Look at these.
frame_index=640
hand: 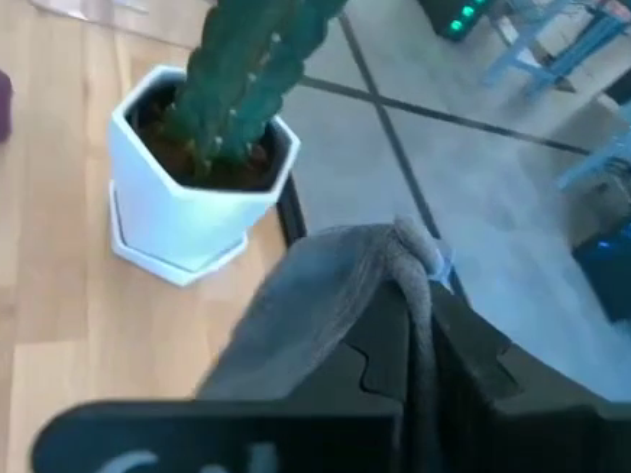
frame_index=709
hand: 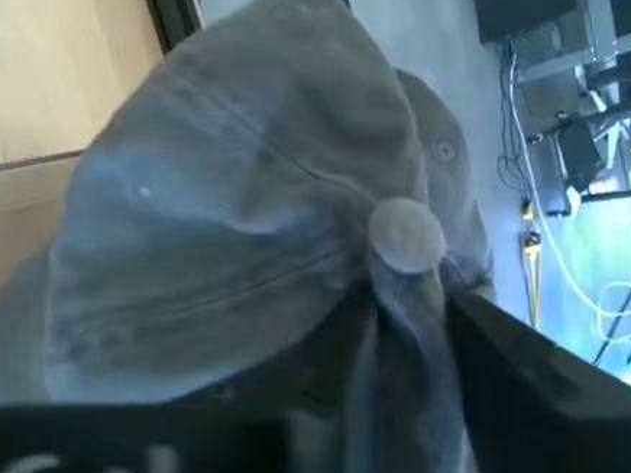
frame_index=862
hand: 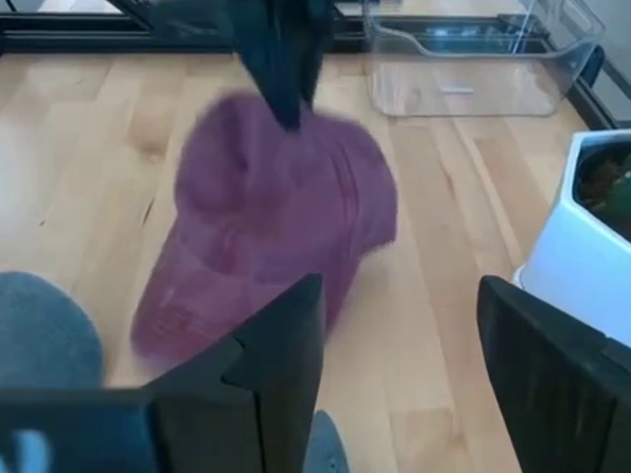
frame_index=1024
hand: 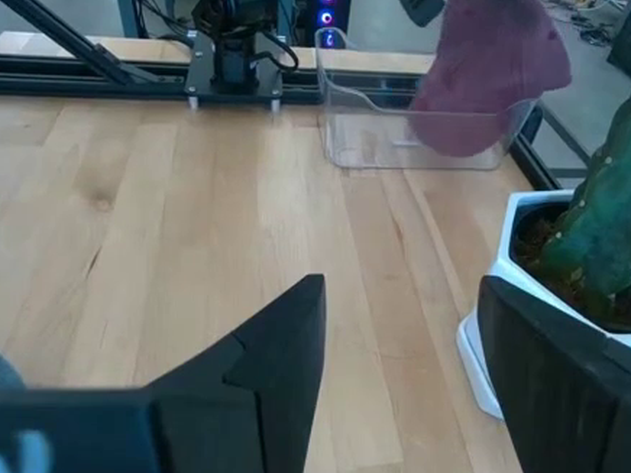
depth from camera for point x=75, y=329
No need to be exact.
0.4 meters
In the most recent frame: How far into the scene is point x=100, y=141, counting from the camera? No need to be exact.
0.6 meters
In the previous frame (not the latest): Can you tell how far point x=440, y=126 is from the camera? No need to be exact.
0.5 meters
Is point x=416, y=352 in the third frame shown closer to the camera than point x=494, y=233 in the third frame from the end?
yes
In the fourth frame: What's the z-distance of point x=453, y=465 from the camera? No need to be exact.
0.3 meters
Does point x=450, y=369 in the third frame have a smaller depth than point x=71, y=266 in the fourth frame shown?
yes
